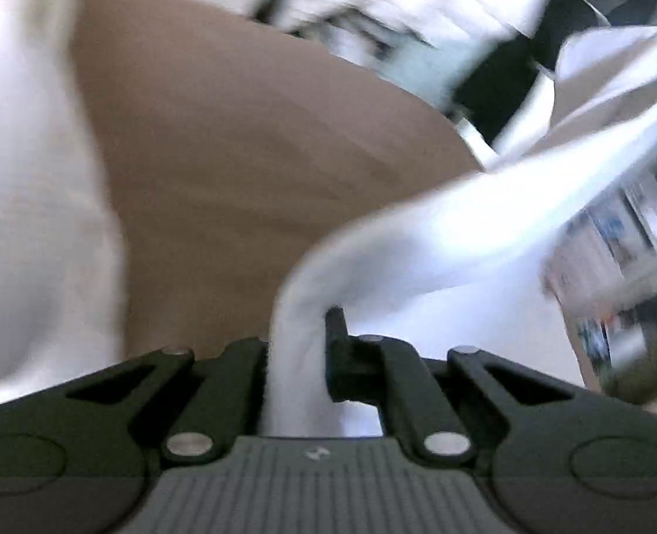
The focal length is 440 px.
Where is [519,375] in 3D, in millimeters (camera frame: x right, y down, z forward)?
(41, 24, 87)

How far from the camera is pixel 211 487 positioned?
5.6 cm

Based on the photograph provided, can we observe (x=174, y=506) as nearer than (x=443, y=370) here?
Yes

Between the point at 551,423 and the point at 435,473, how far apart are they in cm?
2.5

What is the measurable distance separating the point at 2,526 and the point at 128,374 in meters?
0.047

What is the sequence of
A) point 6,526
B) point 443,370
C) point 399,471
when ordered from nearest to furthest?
point 6,526, point 399,471, point 443,370

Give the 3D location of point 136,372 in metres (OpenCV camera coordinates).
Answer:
(-0.041, 0.023, 0.086)

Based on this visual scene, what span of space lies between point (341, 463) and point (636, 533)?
0.047 metres

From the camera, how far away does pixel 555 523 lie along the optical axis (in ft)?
0.153

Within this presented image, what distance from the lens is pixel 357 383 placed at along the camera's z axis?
10.3 cm

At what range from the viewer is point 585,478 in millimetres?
53

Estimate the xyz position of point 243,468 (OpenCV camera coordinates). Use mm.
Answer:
(-13, 31, 61)

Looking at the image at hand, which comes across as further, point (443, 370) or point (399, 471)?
point (443, 370)

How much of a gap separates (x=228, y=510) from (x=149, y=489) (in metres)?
0.013

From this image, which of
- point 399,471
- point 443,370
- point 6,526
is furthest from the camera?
point 443,370

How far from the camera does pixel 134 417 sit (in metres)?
0.070

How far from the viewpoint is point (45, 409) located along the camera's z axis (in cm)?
6.6

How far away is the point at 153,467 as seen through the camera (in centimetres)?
6.0

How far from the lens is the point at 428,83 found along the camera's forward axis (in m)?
1.087

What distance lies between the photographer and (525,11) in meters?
0.911

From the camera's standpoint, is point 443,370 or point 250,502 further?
point 443,370
